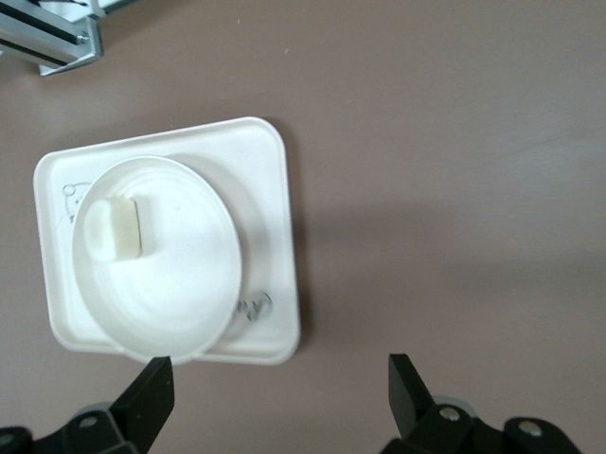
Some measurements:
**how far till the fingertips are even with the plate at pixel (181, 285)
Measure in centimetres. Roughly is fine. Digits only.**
20

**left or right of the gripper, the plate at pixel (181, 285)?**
left

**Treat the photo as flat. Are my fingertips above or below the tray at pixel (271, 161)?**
Below

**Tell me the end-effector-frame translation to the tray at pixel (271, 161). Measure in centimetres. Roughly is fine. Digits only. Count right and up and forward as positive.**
(-2, 10, 17)

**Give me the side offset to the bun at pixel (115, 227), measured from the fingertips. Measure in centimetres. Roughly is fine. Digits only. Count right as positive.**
-18

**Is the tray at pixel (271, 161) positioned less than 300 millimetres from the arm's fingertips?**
Yep

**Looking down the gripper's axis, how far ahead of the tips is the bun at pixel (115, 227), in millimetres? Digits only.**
211

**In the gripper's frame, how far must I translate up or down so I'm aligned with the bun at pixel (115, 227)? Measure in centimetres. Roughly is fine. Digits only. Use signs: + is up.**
4

